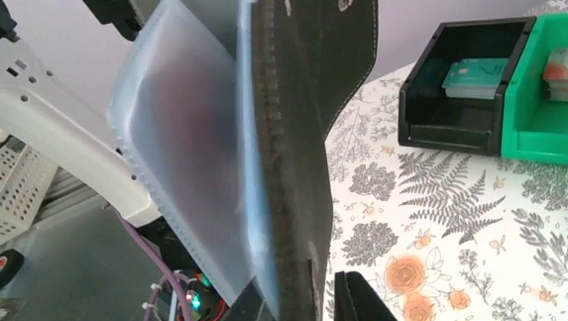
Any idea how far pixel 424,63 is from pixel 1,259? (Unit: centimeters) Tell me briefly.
Measured in 3D, the distance from pixel 424,63 to pixel 1,259 is 78.4 centimeters.
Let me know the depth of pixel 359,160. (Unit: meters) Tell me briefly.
The distance from the camera to pixel 359,160 is 0.567 meters.
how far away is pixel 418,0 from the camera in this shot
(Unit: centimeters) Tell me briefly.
Along the camera's viewing axis, pixel 418,0 is 64.2 centimeters out.
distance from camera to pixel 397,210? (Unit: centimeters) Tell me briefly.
In camera coordinates, pixel 397,210 has a depth of 48.2 centimeters.
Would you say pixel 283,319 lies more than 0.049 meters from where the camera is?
yes
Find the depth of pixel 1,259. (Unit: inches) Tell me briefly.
The range from the camera to pixel 1,259 is 30.8 inches.
